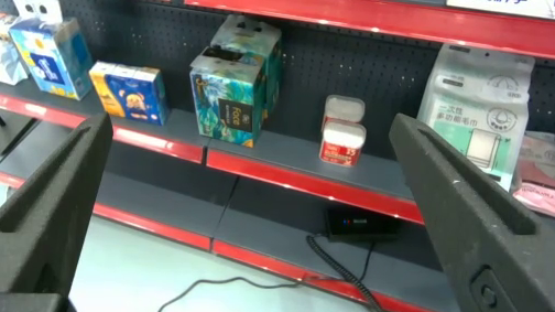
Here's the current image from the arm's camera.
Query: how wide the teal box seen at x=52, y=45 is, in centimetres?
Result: 16 cm
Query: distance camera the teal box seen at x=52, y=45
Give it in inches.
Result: 32 in
